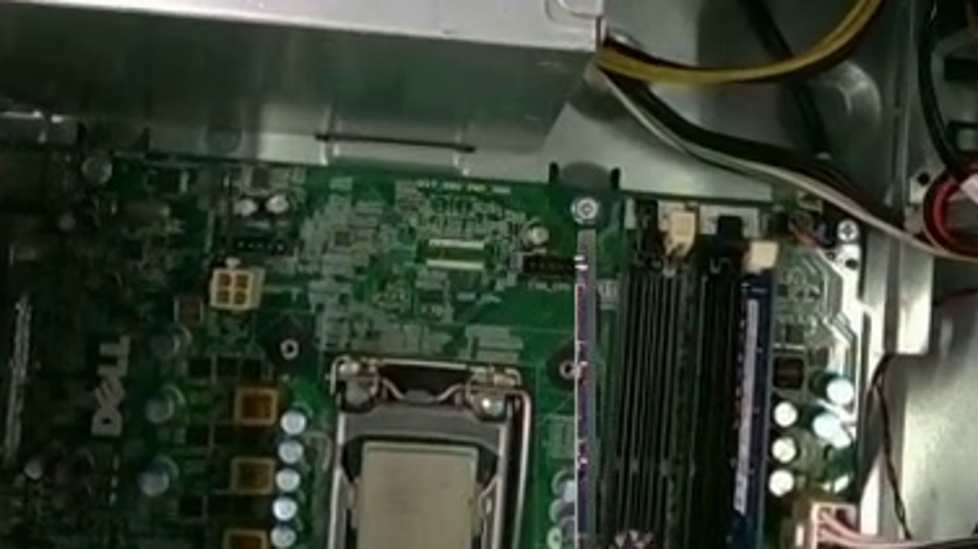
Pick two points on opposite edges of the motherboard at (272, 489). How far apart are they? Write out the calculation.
Actual span ~ 19.9 cm
Edge pixels: (7, 472), (765, 521)
Span in the image = sqrt((765 - 7)**2 + (521 - 472)**2) = 760 px
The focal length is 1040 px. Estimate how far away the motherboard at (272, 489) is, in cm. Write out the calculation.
Depth = focal length * actual span / span in the image = 1040 * 19.9 / 760 = 27.2 cm
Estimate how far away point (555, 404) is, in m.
0.280
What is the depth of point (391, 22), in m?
0.141
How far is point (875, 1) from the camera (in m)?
0.234
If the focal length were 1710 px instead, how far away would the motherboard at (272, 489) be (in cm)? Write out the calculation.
Depth = focal length * actual span / span in the image = 1710 * 19.9 / 760 = 44.8 cm
